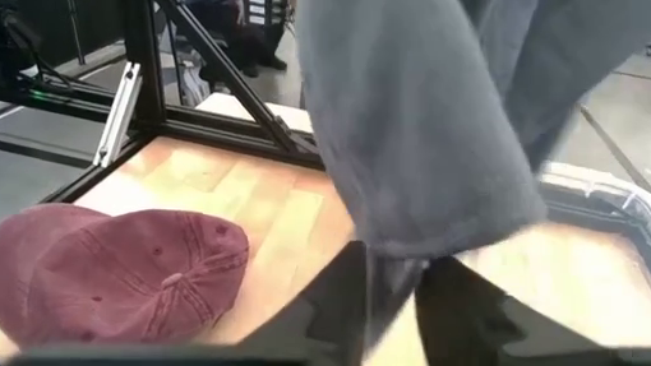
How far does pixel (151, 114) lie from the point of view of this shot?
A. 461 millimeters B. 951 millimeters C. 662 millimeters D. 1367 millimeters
C
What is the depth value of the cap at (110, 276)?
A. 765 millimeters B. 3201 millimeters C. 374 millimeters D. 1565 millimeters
C
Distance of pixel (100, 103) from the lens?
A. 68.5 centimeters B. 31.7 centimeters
A
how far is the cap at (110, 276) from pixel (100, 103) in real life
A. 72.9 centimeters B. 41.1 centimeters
B
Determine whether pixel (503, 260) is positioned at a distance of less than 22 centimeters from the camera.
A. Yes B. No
B
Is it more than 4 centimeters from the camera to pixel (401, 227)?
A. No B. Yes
B
